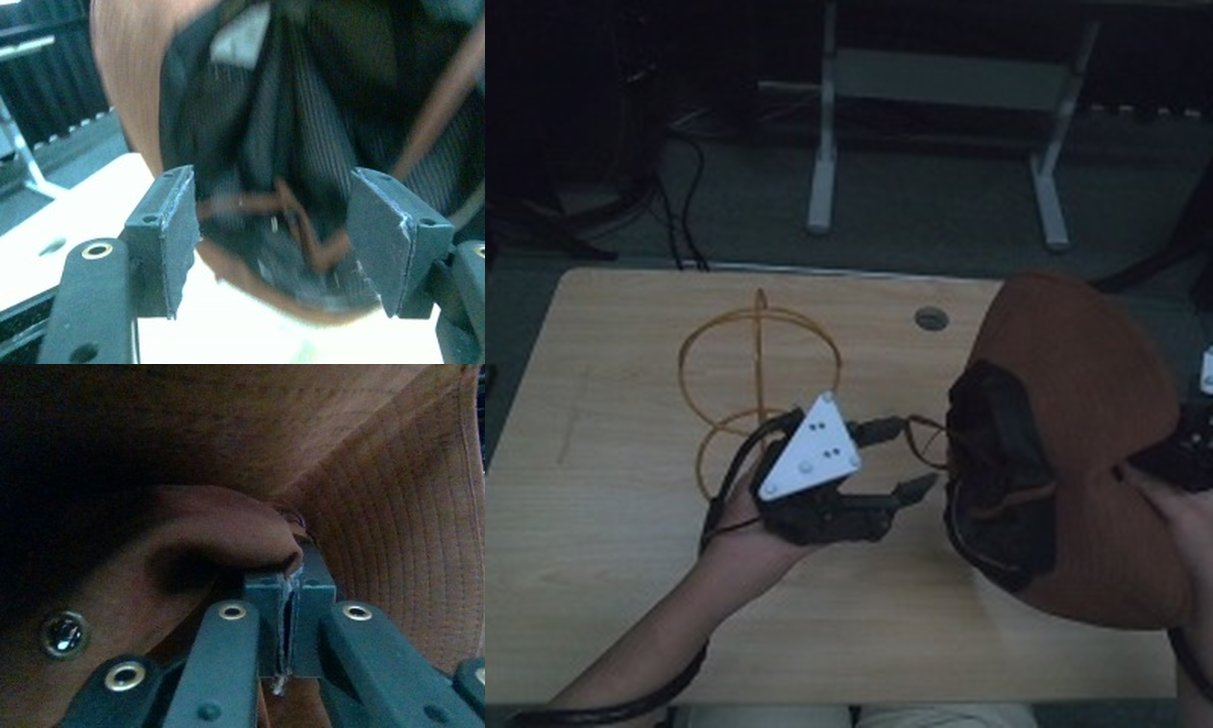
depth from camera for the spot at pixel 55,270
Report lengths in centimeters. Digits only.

42.3

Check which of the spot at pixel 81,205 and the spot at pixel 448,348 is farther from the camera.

spot at pixel 81,205

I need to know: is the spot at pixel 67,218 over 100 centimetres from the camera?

no

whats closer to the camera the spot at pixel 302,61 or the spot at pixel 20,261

spot at pixel 302,61

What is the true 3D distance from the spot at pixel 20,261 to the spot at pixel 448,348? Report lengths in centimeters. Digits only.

51.5

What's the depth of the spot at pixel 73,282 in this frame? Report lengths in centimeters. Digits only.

6.0

